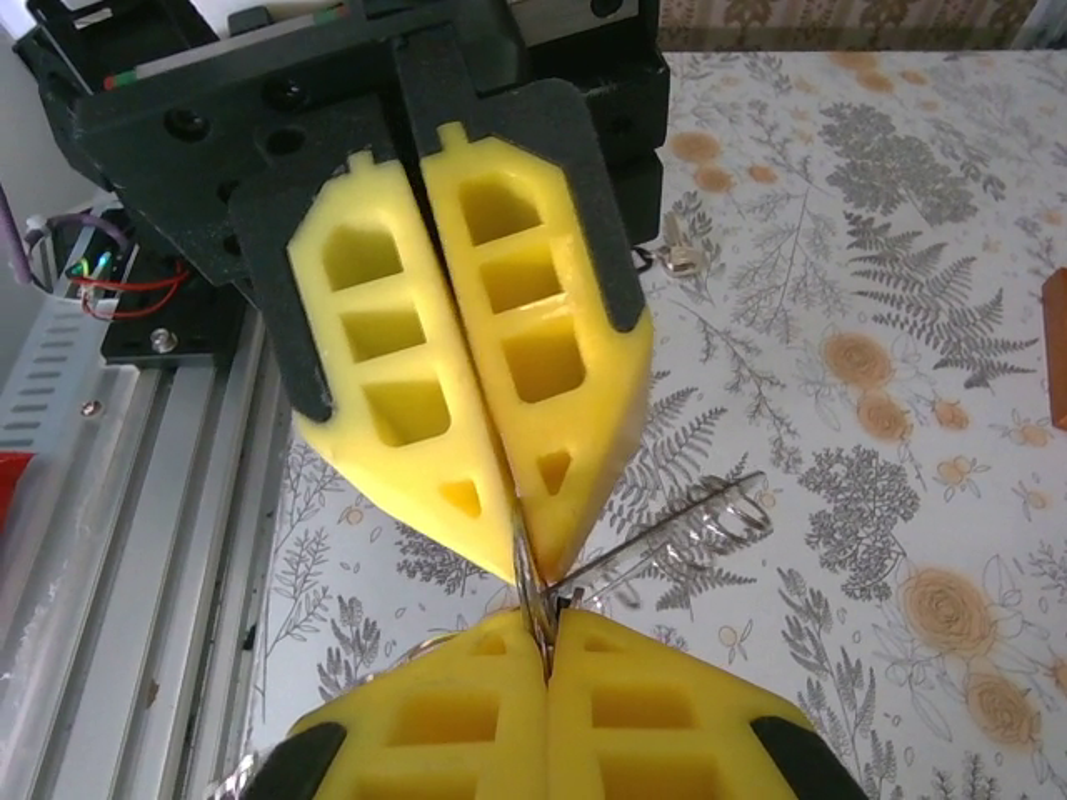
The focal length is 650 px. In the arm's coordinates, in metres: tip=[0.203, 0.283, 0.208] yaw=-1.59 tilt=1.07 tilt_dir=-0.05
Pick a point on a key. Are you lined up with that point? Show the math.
Key: pixel (716, 505)
Where the gripper would land if lowered straight down: (513, 788)
Gap right in the image ≈ 0.099 m
Gap up in the image ≈ 0.120 m
Image right, in the arm's axes = (cos(yaw), sin(yaw)) = (cos(-1.59), sin(-1.59)) = (-0.019, -1.000)
Image up, in the arm's axes = (-sin(yaw), cos(yaw)) = (1.000, -0.019)
Move = gap right × image right + gap up × image up = 0.099 × (-0.019, -1.000) + 0.120 × (1.000, -0.019) = (0.118, -0.101) m
Goal = tip + move = (0.203, 0.283) + (0.118, -0.101) = (0.321, 0.182) m
Distance to move = √(0.118² + (-0.101)²) = 0.155 m
Lined up (within 0.02 m)? 0.155 ≥ 0.02, so no
